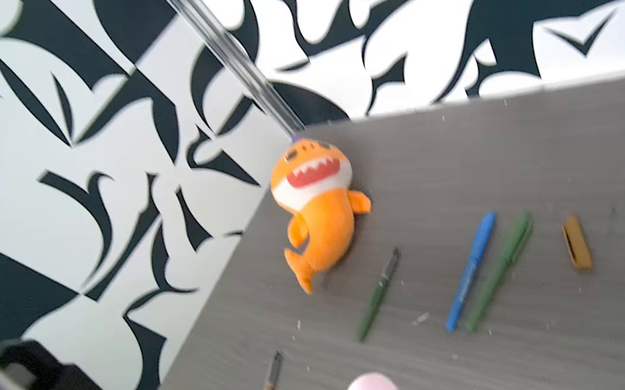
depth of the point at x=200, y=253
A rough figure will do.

Looks like 83 centimetres.

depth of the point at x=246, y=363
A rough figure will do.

Looks like 60 centimetres.

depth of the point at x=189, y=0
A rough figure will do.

Looks like 80 centimetres.

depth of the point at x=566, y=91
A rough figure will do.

Looks like 51 centimetres.

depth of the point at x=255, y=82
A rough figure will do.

Looks like 89 centimetres.

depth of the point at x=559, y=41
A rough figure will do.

Looks like 51 centimetres.

